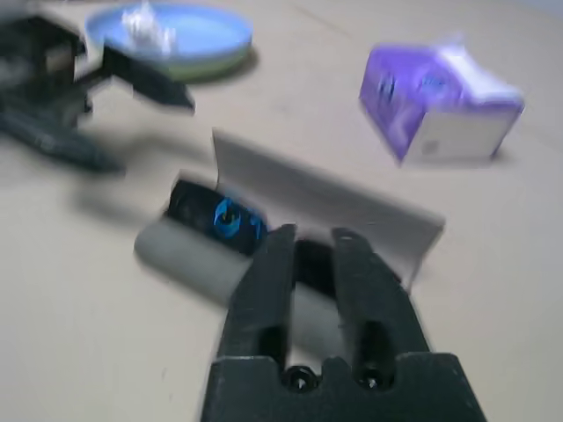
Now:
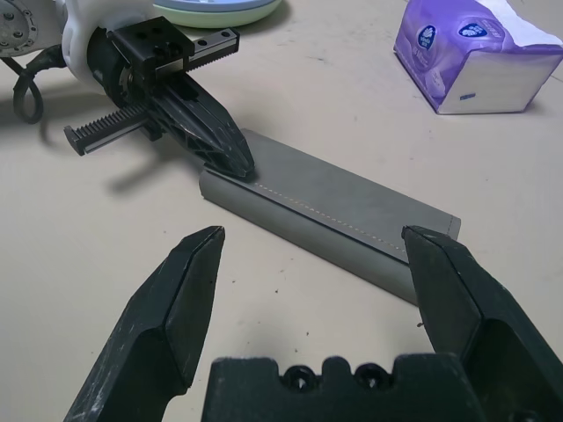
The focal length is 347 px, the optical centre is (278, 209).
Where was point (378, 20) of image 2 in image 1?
[346, 67]
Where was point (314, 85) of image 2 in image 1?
[276, 136]
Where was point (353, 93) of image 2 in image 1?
[316, 143]
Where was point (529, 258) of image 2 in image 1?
[496, 325]
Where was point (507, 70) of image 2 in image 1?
[467, 122]
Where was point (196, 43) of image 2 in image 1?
moved
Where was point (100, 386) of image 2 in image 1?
on the gripper
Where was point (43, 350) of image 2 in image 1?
out of view
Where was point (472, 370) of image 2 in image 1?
on the gripper
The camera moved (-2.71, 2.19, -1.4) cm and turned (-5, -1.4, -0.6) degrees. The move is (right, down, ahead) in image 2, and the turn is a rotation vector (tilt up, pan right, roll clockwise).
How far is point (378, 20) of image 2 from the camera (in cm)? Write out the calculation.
In image 1: (346, 67)
Lens distortion: small
Corrected for the turn = (346, 67) rotated by (5, 1.4, 0.6) degrees = (360, 30)
Parallax in x = 360 - 378 = -18 px
Pixels from centre = 360 - 278 = 82 px
Depth = (focal length × move right - pixels from centre × move ahead) / parallax = (347 × (-2.71) - 82 × (-1.4)) / (-18) = (-940.37 - (-114.8)) / (-18) = -825.57 / (-18) = 45.9 cm
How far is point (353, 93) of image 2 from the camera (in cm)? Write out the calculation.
In image 1: (316, 143)
Lens distortion: small
Corrected for the turn = (316, 143) rotated by (5, 1.4, 0.6) degrees = (326, 111)
Parallax in x = 326 - 353 = -27 px
Pixels from centre = 326 - 278 = 48 px
Depth = (focal length × move right - pixels from centre × move ahead) / parallax = (347 × (-2.71) - 48 × (-1.4)) / (-27) = (-940.37 - (-67.2)) / (-27) = -873.17 / (-27) = 32.3 cm
